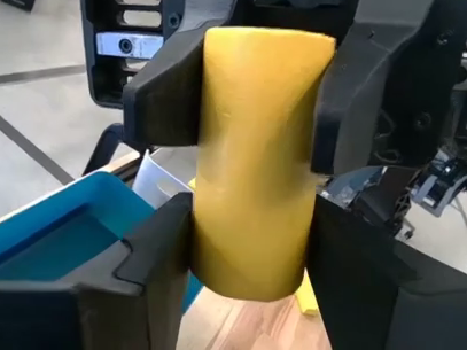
lateral and vertical TCP move to the yellow block at (x=266, y=63) - right by 0.0 centimetres, up by 4.5 centimetres
the teal bin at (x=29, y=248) lateral side vs the fingertips - left
depth to the yellow block at (x=266, y=63) - 7.6 centimetres
